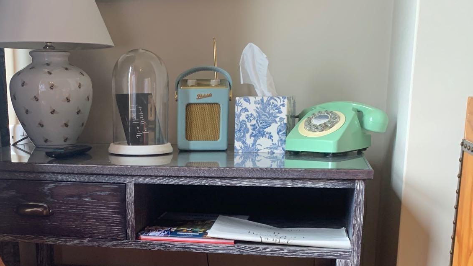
Would the glass dome cloche make it through a 20 cm-wide passage? -> Yep.
The vintage radio — how wide is it in reality? -> About 11 cm.
Roughly how long would you say the vintage radio is? -> About 23 cm.
